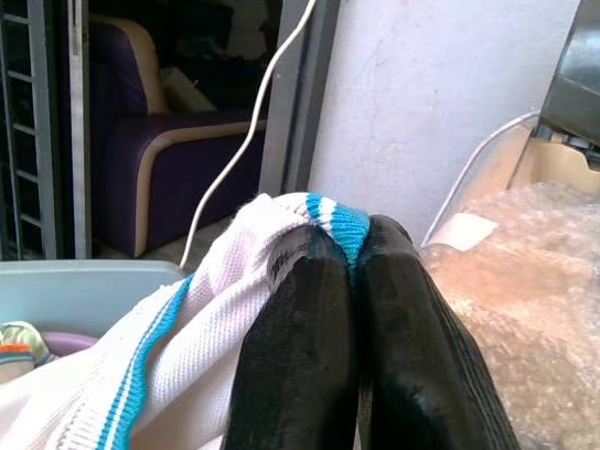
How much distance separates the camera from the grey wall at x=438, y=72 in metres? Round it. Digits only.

0.75

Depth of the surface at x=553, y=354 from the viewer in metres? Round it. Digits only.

0.22

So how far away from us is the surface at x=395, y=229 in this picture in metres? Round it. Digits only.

0.09

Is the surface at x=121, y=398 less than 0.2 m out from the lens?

Yes.

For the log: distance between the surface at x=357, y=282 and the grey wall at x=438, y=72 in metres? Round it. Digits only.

0.76

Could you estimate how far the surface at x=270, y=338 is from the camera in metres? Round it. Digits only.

0.06

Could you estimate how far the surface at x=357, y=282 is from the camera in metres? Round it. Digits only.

0.08

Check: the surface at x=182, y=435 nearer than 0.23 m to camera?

Yes.

